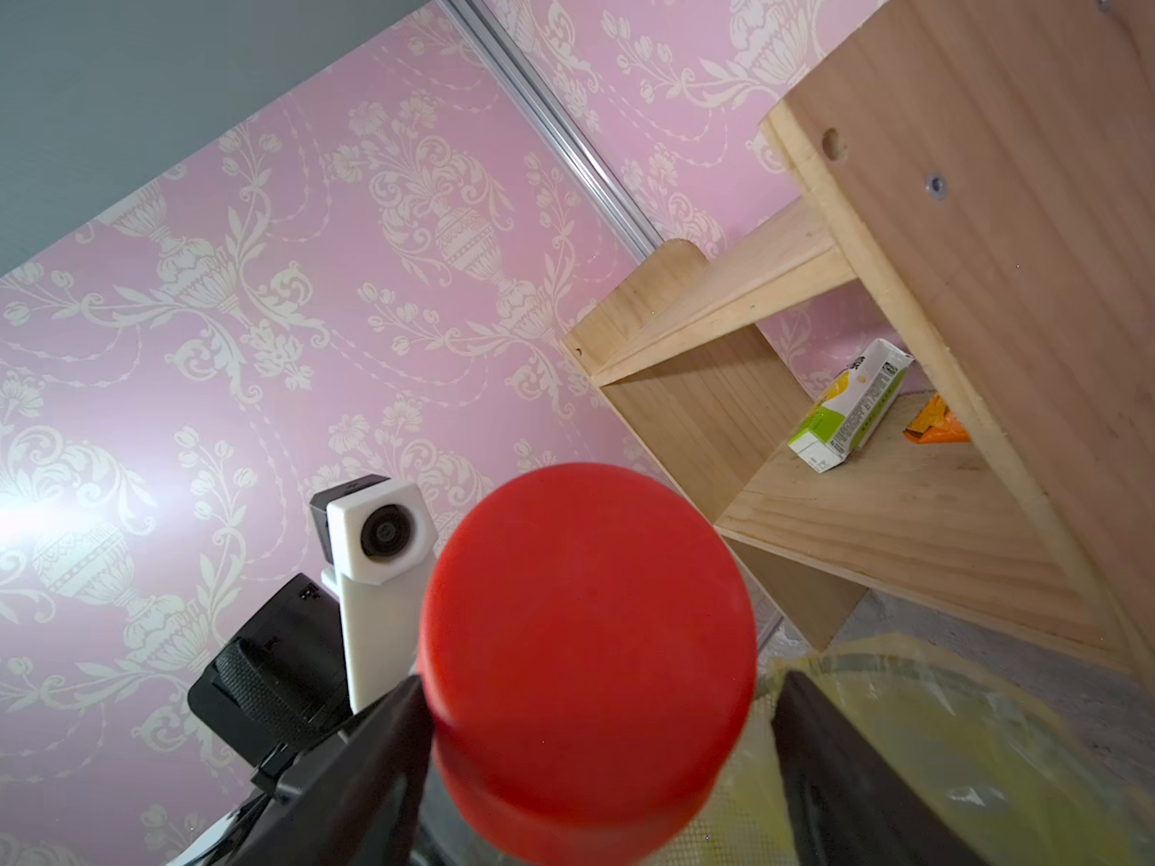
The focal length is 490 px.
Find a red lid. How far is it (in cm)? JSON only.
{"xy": [633, 741], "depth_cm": 7.9}
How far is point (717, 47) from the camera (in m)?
0.475
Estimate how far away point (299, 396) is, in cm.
61.1
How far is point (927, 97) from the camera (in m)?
0.177
